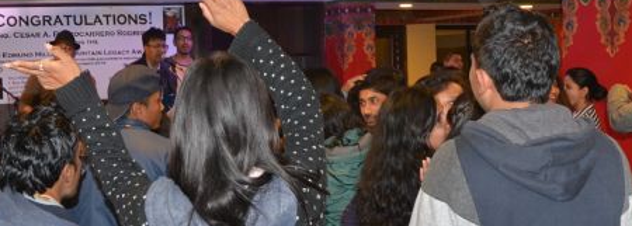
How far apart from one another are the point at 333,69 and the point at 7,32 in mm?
3785

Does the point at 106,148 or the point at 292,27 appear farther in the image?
the point at 292,27

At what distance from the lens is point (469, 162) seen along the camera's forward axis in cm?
192

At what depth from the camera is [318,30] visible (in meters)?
11.3

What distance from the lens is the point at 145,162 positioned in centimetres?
289

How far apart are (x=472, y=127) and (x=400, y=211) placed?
85 centimetres

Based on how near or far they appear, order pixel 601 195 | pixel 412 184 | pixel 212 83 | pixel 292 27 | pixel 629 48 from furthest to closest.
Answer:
pixel 292 27
pixel 629 48
pixel 412 184
pixel 601 195
pixel 212 83

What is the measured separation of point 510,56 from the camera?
196cm

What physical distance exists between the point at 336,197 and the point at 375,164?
0.55 m

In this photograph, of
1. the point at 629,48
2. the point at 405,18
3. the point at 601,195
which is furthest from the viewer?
the point at 405,18

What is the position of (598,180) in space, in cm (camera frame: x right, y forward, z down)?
(58, 201, 14)

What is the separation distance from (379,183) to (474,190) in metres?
0.90

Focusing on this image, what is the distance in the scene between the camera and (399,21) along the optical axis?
14.4 meters

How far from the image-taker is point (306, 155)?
1.87m

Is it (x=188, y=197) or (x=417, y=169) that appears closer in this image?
(x=188, y=197)

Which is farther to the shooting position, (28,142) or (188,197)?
(28,142)

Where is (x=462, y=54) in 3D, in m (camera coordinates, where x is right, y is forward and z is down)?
(2.57, 17.04, -1.04)

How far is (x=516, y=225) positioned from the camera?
1939mm

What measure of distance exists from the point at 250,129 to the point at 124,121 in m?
1.73

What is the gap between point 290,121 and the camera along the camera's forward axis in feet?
6.19

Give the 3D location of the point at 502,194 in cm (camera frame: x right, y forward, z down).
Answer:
(37, 192, 16)

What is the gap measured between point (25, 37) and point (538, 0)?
249 inches

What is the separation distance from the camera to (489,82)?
2.01m
